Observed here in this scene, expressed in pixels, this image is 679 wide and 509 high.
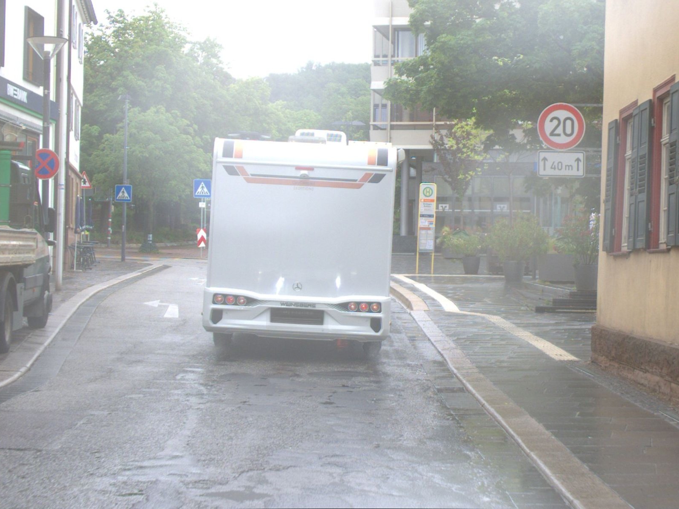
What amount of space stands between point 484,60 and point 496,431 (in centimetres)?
1198

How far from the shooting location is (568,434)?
444 inches

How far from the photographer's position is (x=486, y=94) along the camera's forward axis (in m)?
24.9

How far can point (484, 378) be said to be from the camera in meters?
16.0

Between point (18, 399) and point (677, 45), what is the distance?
711 centimetres

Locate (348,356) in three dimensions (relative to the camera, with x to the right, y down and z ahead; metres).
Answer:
(0.10, 1.21, 17.31)

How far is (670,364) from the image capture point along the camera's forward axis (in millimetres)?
13693

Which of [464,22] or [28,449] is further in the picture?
[464,22]

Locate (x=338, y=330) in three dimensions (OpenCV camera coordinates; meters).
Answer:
(-0.02, 0.88, 17.04)

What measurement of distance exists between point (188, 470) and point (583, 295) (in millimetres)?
21910

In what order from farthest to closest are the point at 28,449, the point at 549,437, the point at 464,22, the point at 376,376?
the point at 464,22
the point at 376,376
the point at 549,437
the point at 28,449

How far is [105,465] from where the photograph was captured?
9.48 meters

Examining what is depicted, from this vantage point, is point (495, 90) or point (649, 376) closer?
point (649, 376)

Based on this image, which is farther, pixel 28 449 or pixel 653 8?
pixel 653 8

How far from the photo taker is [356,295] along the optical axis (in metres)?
17.1

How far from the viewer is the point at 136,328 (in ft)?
71.3

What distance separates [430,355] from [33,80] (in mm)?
18913

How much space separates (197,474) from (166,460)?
1.53ft

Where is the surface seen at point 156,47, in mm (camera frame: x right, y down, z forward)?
(-9694, -10887, 77010)

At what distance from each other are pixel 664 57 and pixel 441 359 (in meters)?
5.49

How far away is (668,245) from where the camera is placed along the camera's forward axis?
14.5 metres

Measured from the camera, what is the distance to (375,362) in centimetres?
1734

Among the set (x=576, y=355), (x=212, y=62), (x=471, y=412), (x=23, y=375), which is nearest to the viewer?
(x=471, y=412)
